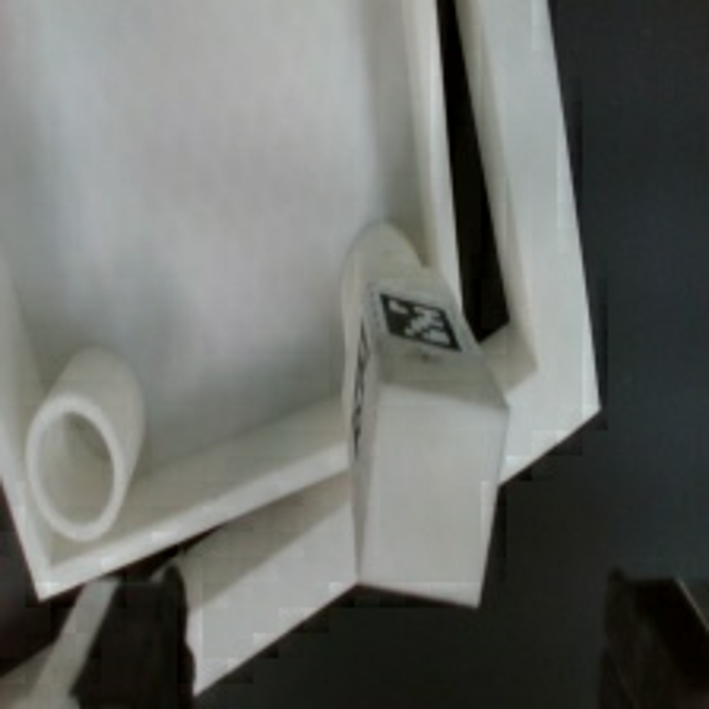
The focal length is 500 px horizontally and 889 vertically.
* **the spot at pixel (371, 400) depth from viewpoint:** 5 inches
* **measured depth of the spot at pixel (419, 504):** 5 inches
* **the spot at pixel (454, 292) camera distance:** 7 inches
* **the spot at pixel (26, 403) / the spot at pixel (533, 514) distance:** 8 inches
